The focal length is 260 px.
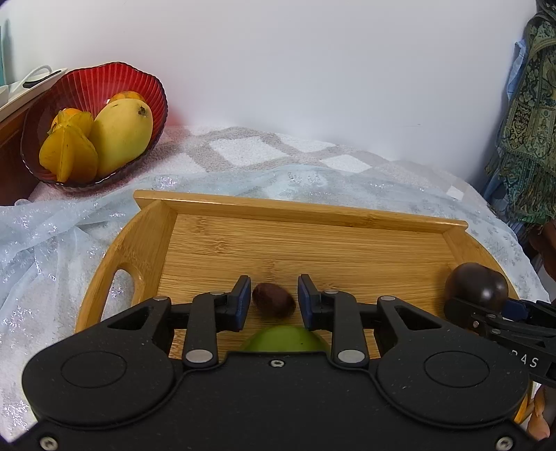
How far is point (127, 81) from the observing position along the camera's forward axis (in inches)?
11.85

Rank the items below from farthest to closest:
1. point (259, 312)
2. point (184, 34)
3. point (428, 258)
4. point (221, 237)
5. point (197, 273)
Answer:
point (184, 34) > point (428, 258) > point (221, 237) > point (197, 273) > point (259, 312)

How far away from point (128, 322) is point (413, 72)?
53.0 cm

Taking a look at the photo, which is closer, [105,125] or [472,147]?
[105,125]

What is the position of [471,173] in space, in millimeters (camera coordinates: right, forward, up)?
(519, 541, 119)

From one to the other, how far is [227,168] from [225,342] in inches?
8.88

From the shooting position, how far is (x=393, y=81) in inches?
15.45

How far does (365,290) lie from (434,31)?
0.469 meters

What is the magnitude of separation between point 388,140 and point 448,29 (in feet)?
0.912

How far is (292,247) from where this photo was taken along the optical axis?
222 millimetres

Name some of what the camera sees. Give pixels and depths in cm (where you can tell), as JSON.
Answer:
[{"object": "green round fruit", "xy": [285, 342], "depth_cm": 10.7}, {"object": "small dark-brown oval fruit", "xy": [274, 299], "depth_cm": 15.8}, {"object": "yellow mango", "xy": [122, 133], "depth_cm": 23.4}, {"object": "red ribbed glass bowl", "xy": [87, 83]}, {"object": "large dark purple plum-like fruit", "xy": [476, 286], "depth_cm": 15.7}]

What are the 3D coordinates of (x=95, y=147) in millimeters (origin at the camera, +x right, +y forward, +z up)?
(-199, 226, 77)

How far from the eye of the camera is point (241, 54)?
35.6cm

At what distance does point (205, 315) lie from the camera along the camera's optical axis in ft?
0.271

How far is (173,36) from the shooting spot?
1.045 ft

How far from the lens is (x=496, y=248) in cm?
29.7

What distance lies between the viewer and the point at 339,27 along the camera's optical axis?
328 millimetres

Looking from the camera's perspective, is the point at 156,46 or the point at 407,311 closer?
the point at 407,311
